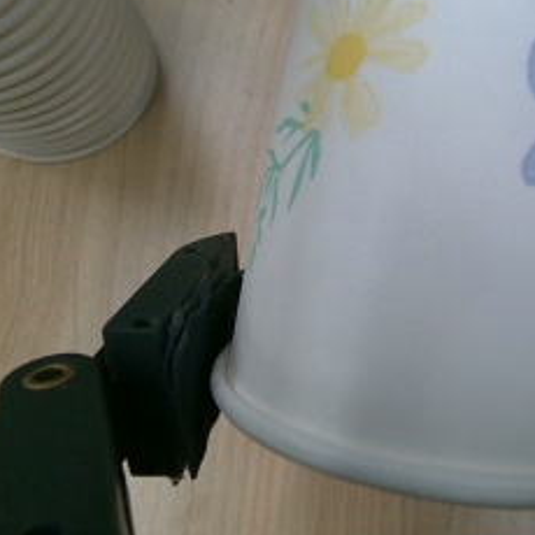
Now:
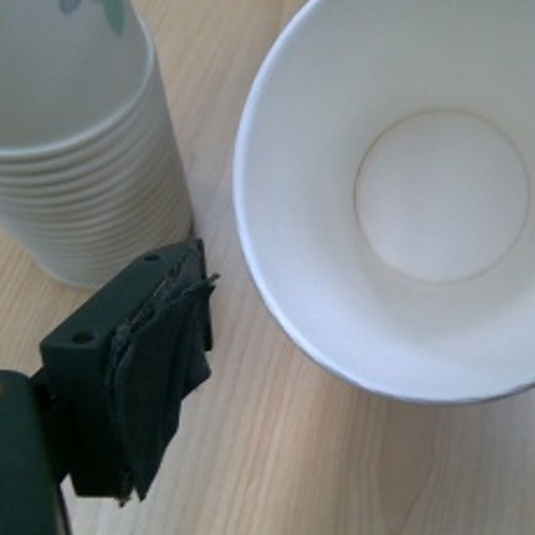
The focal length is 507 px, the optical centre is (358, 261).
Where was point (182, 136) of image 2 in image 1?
out of view
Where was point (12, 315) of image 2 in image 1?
out of view
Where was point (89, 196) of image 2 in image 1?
out of view
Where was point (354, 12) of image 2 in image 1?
out of view
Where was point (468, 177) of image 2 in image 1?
out of view
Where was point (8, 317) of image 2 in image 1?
out of view
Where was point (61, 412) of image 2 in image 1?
on the gripper
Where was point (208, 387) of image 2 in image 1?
hidden
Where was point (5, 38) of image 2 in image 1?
out of view
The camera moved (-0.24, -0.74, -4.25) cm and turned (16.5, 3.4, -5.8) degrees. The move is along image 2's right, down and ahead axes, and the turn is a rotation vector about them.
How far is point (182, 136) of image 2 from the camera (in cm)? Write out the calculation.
In image 1: out of view, so can't triangulate
Depth by eye ≈ 25.8 cm
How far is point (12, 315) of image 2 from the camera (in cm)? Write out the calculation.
In image 1: out of view, so can't triangulate
Depth by eye ≈ 20.8 cm
